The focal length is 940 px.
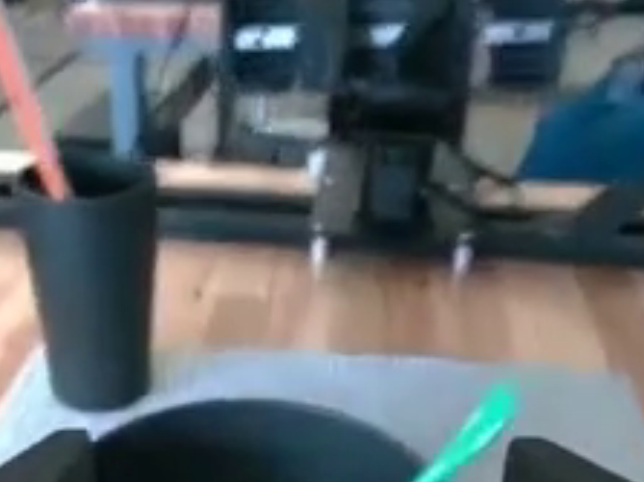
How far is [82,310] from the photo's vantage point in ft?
1.61

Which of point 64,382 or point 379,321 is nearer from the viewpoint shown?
point 64,382

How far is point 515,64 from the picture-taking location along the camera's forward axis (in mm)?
543

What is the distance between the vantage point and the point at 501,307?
26.27 inches

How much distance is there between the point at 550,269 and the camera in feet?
2.39

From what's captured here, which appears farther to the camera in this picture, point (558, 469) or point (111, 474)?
point (111, 474)

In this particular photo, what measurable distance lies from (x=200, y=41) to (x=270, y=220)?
103.4cm

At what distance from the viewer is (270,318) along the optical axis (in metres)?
0.64

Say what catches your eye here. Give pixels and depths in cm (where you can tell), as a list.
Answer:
- orange utensil [4,64]
- teal utensil [460,451]: 35.7 cm

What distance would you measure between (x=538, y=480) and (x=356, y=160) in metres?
0.66

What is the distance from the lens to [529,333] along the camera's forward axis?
0.63 m

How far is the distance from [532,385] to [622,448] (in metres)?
0.07

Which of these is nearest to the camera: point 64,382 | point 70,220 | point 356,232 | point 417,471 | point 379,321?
point 417,471

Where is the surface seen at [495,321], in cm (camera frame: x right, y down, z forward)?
(11.6, 5.6, 64.8)

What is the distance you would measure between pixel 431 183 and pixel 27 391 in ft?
1.17

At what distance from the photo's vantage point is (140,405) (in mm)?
530

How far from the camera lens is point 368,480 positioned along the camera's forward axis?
0.38 metres

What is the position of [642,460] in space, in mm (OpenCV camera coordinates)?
(169, 117, 505)
